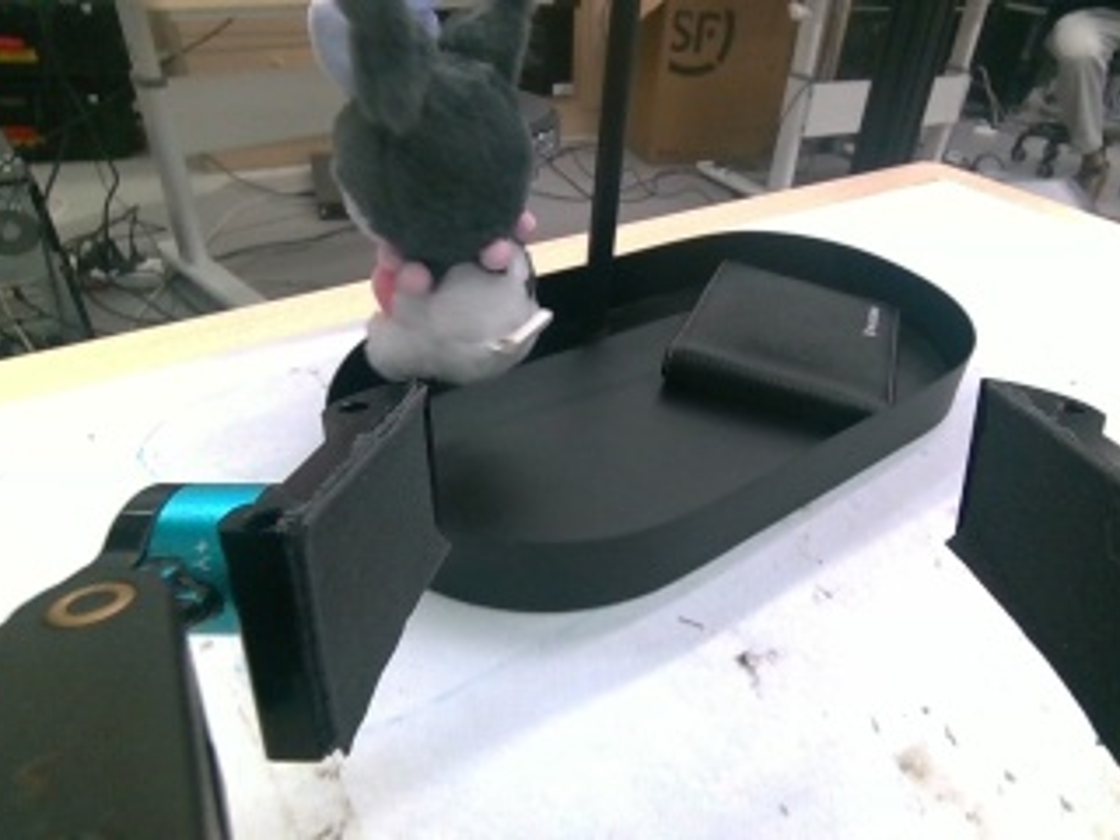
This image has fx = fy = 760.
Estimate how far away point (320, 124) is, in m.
1.659
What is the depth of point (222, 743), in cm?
18.8
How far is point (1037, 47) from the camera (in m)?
3.349
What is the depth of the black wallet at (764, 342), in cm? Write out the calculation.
Actual size ≈ 9.5 cm
Edge pixels: (688, 322), (894, 377)
Apparent size = √((894 - 688)² + (377 - 322)²) = 213 px
Distance = focal length × actual size / apparent size = 760 × 9.5 / 213 = 33.9 cm
